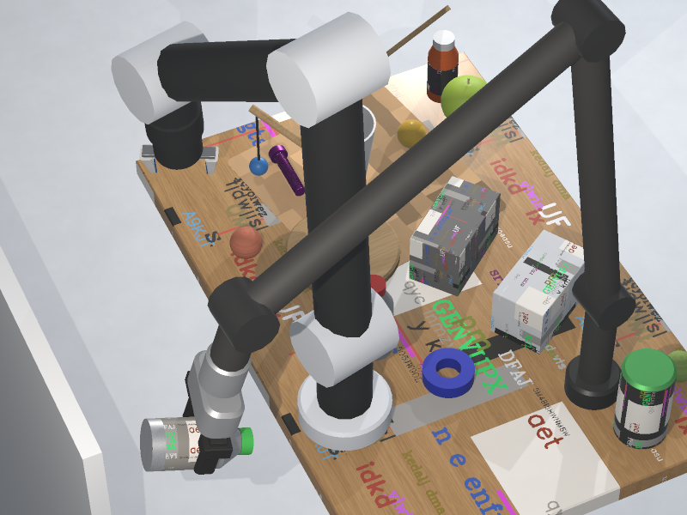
- What's the depth of the box at (538,292) in this frame? (Unit: metres)
- Roughly 2.72 m.
- For this image, determine the depth of the surface at (359,102). (Unit: metres)
- Around 2.29 m.
- For this image, determine the depth of the surface at (270,336). (Unit: metres)
- 2.20 m from the camera.
- How far back from the lens is the ball at (410,133)? (Unit: metres)
- The depth is 2.96 m.
- How far from the ball at (410,133) is the box at (538,292)? (Unit: metres)
- The distance is about 0.36 m.
